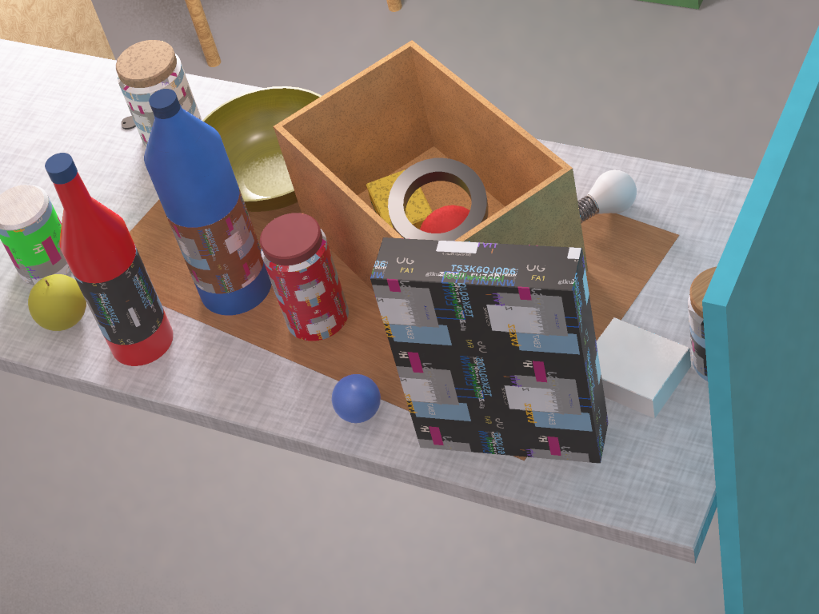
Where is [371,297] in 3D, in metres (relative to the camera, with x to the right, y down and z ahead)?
(-0.044, -0.012, 2.012)

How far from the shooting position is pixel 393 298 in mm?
1663

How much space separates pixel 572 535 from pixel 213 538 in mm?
566

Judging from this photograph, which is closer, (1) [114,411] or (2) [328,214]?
(2) [328,214]

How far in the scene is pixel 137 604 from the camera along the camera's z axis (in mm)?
2651

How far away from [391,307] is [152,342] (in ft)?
1.39

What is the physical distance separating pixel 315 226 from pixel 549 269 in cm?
36.8

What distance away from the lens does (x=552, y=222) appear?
6.185ft

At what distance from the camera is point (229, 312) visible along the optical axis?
2.03 metres

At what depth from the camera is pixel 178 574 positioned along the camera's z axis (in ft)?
8.77

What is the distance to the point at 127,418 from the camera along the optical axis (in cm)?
289.3

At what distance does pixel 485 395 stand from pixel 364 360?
23.8 centimetres

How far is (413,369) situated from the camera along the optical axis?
1.75m

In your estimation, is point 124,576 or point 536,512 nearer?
point 536,512

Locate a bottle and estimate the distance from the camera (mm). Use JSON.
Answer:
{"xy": [205, 208], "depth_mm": 1896}

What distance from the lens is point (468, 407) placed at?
1.78 m

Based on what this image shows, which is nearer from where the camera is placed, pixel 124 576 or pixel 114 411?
pixel 124 576

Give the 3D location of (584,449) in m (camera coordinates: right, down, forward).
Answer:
(0.182, 0.149, 1.792)
